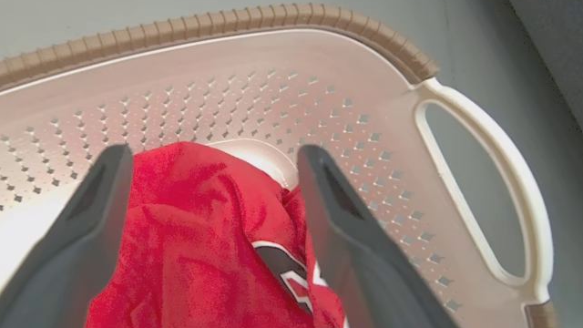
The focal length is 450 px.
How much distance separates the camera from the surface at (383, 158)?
Its depth is about 26.9cm.
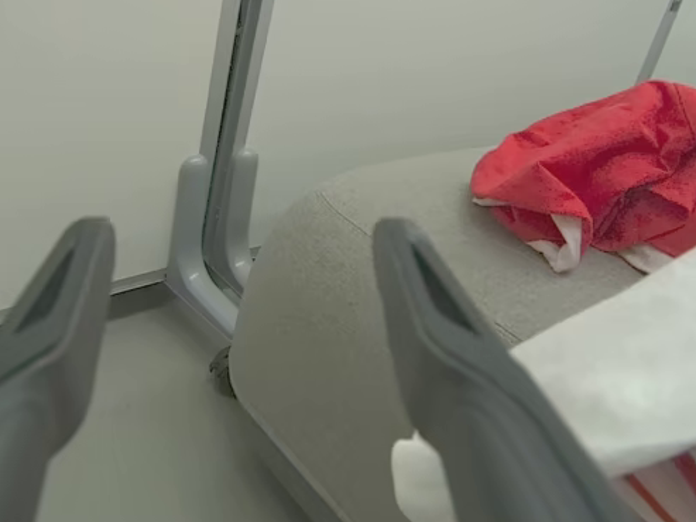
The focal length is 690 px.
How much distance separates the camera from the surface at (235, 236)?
Its depth is about 93.3cm.
